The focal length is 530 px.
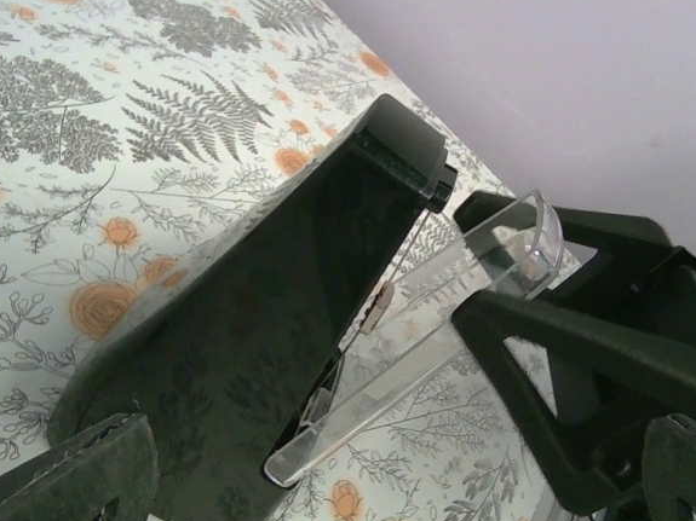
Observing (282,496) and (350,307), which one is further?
(282,496)

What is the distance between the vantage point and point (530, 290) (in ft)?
0.527

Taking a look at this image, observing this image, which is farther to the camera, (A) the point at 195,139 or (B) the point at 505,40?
(B) the point at 505,40

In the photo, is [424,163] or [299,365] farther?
[299,365]

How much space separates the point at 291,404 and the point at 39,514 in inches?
4.69

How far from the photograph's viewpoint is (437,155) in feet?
0.490

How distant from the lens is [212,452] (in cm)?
20.4

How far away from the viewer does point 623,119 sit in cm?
60.2

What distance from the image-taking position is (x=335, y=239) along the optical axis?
150 mm

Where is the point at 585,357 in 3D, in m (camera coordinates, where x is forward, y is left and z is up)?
(0.135, -0.063, -0.026)

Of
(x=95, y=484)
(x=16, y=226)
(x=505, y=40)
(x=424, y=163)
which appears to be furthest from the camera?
(x=505, y=40)

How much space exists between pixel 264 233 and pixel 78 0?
0.402 m

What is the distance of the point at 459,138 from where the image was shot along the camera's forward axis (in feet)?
2.378

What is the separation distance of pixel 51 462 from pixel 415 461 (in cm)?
28.3

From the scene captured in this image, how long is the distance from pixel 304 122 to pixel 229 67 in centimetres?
8.5

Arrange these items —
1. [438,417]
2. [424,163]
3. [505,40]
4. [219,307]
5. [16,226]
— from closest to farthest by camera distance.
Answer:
[424,163], [219,307], [16,226], [438,417], [505,40]

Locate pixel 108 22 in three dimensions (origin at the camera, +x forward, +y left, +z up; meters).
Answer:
(0.442, 0.196, 0.196)

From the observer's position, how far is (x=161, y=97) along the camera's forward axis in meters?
0.418

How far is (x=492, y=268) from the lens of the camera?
0.541 feet

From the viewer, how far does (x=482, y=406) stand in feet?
1.275

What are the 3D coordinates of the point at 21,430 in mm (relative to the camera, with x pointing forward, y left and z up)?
(236, 139, -73)

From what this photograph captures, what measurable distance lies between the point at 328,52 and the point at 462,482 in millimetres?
498

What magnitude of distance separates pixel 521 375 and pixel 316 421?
77 millimetres
